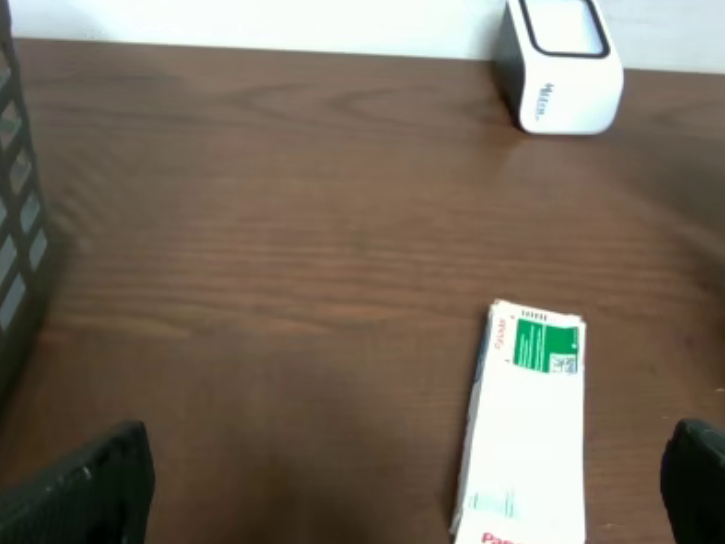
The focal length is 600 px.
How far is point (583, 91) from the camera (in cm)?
49.2
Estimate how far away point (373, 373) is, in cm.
31.7
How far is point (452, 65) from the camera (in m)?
0.600
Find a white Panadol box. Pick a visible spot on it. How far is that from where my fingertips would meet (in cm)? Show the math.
Where the fingertips would meet: at (402, 451), depth ≈ 9.5 cm
White Panadol box: at (521, 495), depth ≈ 25.5 cm
Forward = object depth − fingertip depth = 25.5 − 9.5 = 16.0 cm
Right of the fingertips ≈ 4.9 cm
Down from the fingertips ≈ 7.5 cm
Distance = √(forward² + right² + down²) = √(16.0² + 4.9² + 7.5²) = 18.3 cm
